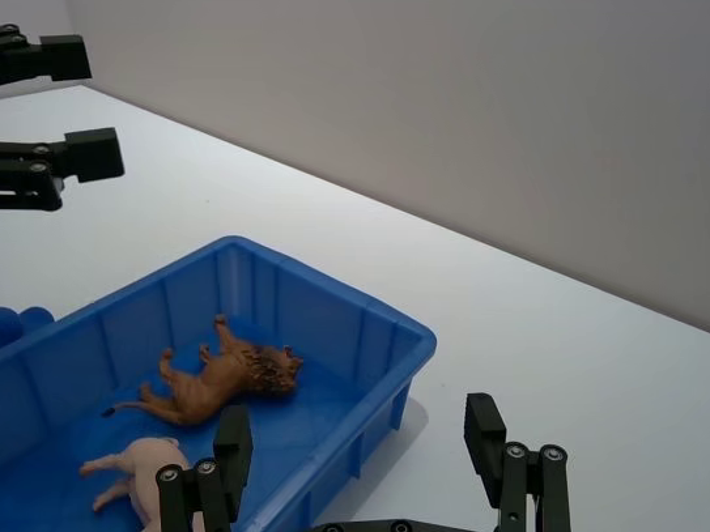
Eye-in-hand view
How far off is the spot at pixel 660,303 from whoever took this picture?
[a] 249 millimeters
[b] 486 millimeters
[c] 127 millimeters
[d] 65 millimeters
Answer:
[b] 486 millimeters
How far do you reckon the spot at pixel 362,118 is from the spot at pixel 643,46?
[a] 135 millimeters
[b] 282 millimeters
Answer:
[b] 282 millimeters
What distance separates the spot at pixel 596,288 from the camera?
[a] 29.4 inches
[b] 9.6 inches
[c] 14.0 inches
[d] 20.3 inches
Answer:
[d] 20.3 inches
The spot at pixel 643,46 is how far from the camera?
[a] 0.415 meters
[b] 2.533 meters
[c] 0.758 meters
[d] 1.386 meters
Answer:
[a] 0.415 meters
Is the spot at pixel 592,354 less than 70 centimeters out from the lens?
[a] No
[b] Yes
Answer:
[b] Yes
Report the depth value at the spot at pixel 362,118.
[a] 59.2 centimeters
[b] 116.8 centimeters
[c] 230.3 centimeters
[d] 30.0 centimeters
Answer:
[a] 59.2 centimeters
